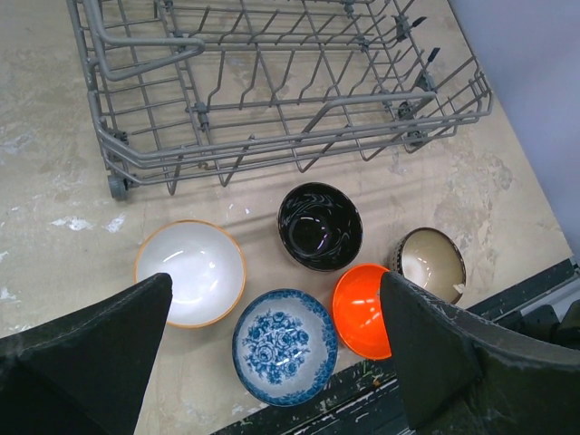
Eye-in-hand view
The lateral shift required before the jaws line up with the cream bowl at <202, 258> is 4 inches to the left.
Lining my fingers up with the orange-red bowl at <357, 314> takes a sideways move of 4 inches to the right.
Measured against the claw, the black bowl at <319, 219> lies right.
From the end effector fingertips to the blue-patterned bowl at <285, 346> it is 12 inches.
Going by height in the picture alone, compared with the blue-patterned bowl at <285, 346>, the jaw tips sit higher.
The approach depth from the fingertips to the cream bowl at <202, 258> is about 6 inches.
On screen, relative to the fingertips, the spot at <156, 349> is lower.
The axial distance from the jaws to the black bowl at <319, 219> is 9 inches.
